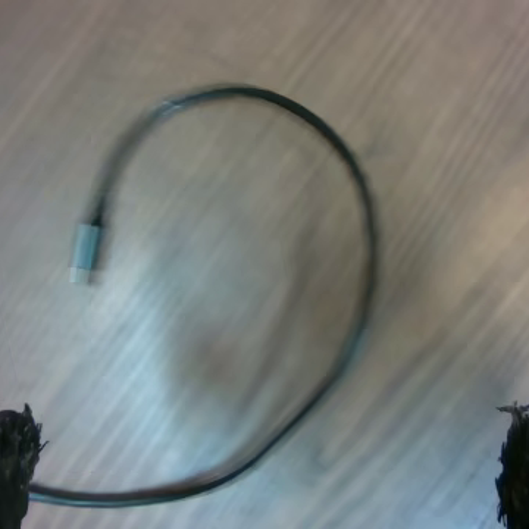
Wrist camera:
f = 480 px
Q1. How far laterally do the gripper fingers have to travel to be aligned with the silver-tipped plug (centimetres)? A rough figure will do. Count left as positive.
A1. 9

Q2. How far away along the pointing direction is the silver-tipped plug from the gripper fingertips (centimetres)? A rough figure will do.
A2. 14

